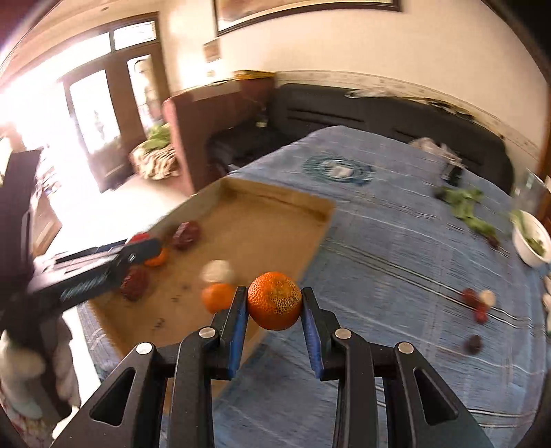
Input: Where in the image can you see the blue plaid cloth? (Use "n/a" if it's out of view.)
Output: 395,248
Input: Where in the image do you see an orange, and how far from the camera (in metres)? (Use "n/a" if it's out of view.)
Output: 274,302, 0.102 m
